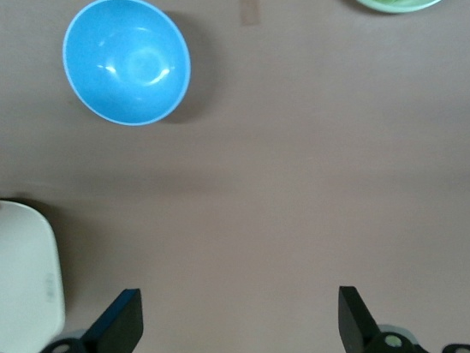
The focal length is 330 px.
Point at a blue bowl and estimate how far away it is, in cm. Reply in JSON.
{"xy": [126, 56], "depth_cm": 39.8}
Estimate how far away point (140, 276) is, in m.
0.503
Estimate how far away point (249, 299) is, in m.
0.526
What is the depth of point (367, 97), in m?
0.437
